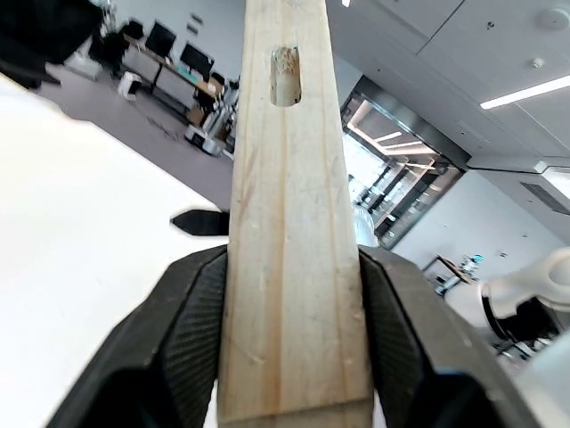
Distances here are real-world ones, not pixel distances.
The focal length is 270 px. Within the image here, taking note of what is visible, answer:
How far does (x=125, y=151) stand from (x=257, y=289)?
2.207 ft

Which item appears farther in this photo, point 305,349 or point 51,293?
point 51,293

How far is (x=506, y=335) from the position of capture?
26.1 cm

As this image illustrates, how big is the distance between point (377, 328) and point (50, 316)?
288 mm

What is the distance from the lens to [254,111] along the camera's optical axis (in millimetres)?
108

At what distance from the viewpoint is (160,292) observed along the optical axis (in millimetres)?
64

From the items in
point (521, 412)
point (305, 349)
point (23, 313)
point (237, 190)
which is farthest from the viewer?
point (23, 313)

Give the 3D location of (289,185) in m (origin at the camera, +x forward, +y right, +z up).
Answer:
(0.094, 0.000, 0.017)

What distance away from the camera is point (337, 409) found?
68mm

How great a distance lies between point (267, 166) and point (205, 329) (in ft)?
0.19

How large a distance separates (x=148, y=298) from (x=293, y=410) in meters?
0.04

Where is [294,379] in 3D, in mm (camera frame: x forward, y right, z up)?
(70, 1, -38)

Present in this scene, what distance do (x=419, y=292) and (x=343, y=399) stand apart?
0.03 metres

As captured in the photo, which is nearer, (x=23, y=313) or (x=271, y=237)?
(x=271, y=237)

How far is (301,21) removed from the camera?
0.422 feet

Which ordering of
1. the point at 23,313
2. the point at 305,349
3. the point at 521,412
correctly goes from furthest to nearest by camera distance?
the point at 23,313, the point at 305,349, the point at 521,412

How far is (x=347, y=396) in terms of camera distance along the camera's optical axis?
68mm

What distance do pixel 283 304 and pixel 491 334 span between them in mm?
288

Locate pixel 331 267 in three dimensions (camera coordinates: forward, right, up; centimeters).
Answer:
(8.1, 1.3, -1.1)

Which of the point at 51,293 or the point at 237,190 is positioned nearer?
the point at 237,190

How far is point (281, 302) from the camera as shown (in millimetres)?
78

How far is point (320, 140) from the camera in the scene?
10.1cm

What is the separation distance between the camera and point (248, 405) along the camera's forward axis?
6.9 cm
